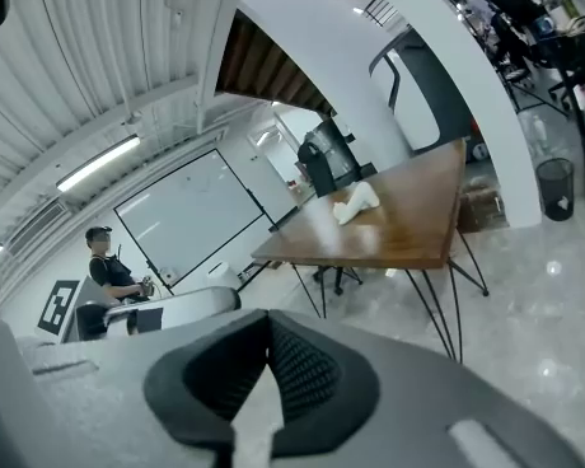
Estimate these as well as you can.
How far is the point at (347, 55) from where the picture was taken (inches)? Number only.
54.4

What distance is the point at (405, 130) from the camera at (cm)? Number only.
142.4

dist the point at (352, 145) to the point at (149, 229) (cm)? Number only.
250.4

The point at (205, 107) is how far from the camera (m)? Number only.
2.345

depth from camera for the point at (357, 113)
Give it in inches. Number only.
55.0

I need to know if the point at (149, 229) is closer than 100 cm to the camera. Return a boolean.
False

